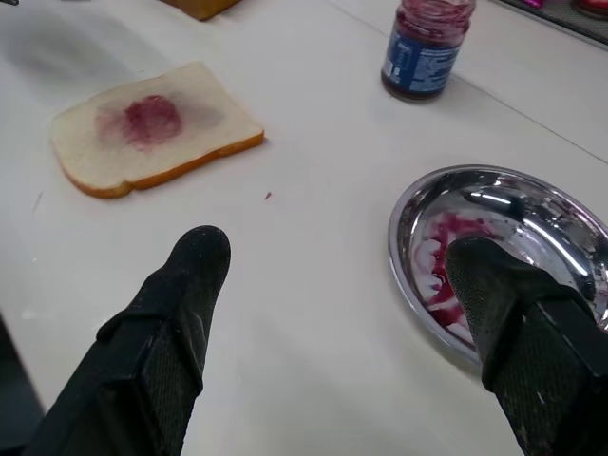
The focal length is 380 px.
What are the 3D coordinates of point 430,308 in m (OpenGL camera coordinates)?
(0.073, -0.045, -0.212)

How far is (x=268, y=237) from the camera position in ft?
0.782

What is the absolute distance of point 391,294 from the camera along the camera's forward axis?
0.220 metres

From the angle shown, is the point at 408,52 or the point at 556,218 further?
the point at 408,52

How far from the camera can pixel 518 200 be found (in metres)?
0.247

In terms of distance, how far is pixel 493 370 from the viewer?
0.261 ft

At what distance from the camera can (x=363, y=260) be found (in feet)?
0.759

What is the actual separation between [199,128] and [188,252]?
0.209 metres

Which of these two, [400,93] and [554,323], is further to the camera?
[400,93]

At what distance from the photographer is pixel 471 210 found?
250 mm

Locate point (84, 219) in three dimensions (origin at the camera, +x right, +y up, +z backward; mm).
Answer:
(-140, 5, -239)

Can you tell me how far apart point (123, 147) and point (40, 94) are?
0.375 ft

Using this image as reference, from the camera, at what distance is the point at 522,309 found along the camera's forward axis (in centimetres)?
7.0

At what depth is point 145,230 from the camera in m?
0.237

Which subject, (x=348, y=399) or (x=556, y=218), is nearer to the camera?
(x=348, y=399)

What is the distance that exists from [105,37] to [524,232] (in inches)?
15.80

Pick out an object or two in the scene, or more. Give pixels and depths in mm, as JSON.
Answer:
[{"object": "bread slice", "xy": [153, 128], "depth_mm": 274}]
